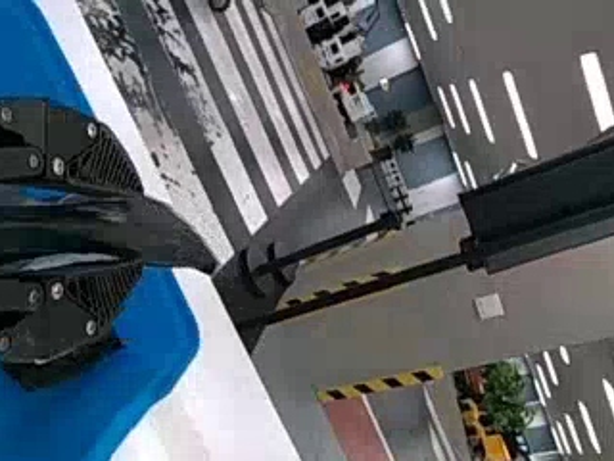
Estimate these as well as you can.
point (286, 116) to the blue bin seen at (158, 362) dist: 4.55 m
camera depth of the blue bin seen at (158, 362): 0.32 m
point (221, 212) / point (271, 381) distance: 0.98 m
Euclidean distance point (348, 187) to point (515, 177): 5.44 m
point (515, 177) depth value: 1.56 m
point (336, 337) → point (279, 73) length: 3.66 m
